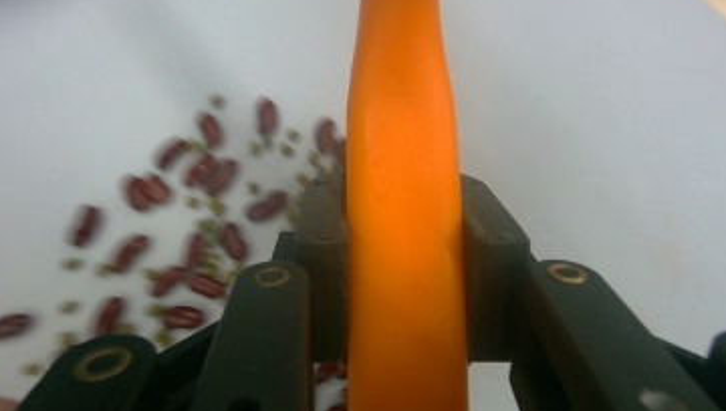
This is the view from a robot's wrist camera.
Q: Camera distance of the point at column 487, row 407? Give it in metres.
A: 0.170 metres.
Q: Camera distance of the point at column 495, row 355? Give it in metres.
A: 0.082 metres.
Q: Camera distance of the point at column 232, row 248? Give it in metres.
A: 0.172 metres.
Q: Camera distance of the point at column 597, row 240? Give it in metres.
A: 0.196 metres.
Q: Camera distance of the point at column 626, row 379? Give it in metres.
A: 0.051 metres.
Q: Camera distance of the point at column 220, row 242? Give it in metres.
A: 0.173 metres.
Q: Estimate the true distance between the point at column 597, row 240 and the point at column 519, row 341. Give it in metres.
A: 0.143 metres.
